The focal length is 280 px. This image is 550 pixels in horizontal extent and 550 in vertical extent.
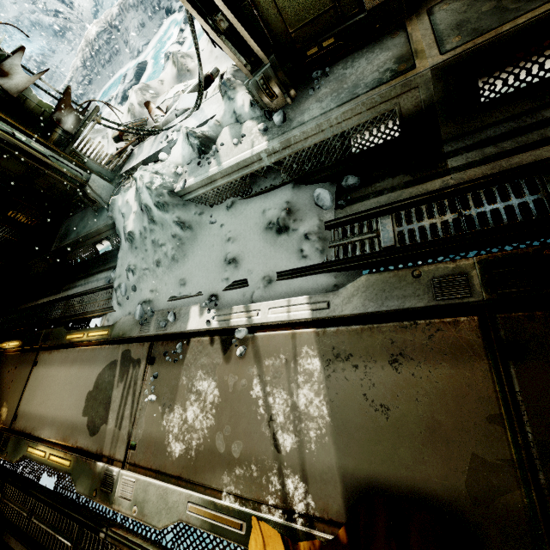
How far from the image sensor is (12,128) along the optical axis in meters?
4.11

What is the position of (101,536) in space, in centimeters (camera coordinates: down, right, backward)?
(274, -181, -288)

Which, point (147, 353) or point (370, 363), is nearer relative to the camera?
point (370, 363)

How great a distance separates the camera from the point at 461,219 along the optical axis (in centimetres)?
214

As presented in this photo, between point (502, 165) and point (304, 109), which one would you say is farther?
point (304, 109)

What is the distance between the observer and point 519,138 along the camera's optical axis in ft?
7.04

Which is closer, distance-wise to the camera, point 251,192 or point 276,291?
point 276,291

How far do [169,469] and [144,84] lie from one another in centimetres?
783

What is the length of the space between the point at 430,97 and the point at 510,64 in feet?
1.80

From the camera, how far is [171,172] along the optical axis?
4016 millimetres

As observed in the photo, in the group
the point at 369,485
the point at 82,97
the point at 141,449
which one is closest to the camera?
the point at 369,485

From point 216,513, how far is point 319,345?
1632mm

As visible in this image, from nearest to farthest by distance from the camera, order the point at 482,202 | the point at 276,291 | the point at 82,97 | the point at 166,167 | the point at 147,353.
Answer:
the point at 482,202 → the point at 276,291 → the point at 147,353 → the point at 166,167 → the point at 82,97

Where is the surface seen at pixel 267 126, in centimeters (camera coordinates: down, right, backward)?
(-175, -9, -324)

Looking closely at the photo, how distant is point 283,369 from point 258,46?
10.6ft

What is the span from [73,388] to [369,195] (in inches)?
198

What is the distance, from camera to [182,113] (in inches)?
193

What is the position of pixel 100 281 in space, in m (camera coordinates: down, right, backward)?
(0.12, -3.24, -5.11)

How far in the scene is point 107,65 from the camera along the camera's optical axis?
583 inches

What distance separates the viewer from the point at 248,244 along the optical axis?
3260mm

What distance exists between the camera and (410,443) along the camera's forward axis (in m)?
1.82

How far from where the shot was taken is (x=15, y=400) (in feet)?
17.1

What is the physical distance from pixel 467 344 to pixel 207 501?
8.08 feet
